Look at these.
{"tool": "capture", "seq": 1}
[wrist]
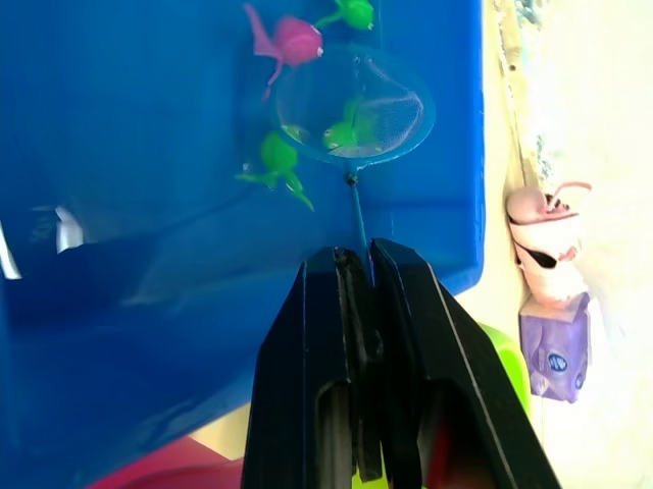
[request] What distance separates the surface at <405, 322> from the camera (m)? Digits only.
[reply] 0.065
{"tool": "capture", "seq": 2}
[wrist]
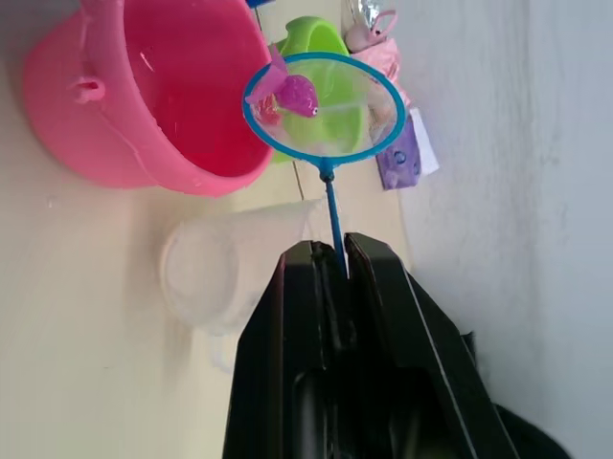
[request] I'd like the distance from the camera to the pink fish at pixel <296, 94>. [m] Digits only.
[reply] 0.183
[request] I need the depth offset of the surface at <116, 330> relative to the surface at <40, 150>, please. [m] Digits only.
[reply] 0.033
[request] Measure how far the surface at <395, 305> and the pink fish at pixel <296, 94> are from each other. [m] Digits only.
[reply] 0.144
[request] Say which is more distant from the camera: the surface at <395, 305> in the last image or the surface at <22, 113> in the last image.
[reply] surface at <22, 113> in the last image
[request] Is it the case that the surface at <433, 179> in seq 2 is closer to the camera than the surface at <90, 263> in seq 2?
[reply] No.
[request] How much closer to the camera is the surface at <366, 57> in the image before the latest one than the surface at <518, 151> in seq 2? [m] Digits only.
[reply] 0.527
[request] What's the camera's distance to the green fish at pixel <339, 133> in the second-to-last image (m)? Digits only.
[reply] 0.167
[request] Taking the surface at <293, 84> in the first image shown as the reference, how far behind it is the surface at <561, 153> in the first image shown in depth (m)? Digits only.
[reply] 0.410
